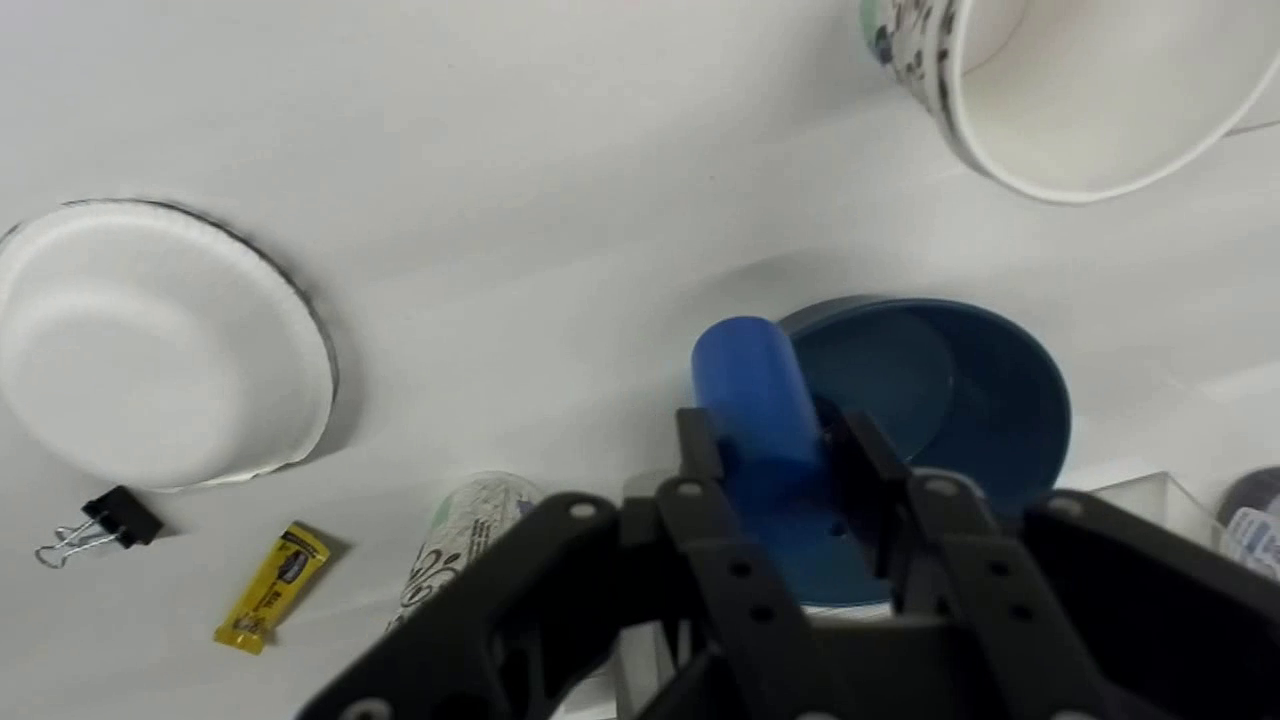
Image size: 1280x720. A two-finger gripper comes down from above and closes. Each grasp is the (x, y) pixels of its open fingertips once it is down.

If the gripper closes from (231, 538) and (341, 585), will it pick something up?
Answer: Yes

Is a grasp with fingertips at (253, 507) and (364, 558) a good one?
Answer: No

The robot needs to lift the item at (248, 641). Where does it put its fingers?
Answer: [[218, 561], [338, 590]]

